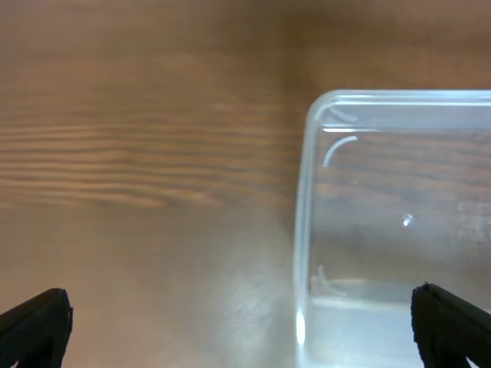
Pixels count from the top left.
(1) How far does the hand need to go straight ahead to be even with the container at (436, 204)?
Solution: 19.1 centimeters.
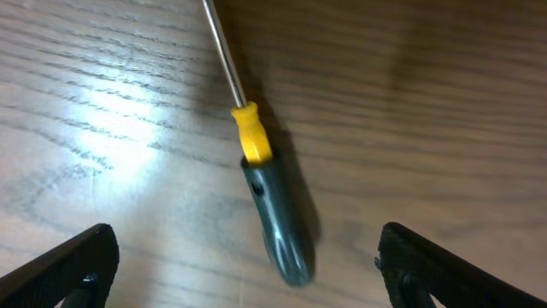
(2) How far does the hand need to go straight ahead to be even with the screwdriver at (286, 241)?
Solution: 3.6 centimeters.
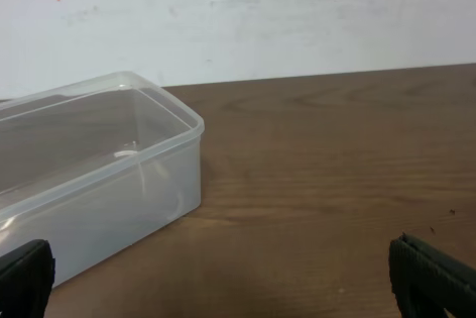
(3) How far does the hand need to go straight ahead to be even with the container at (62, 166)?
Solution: 26.7 centimeters.
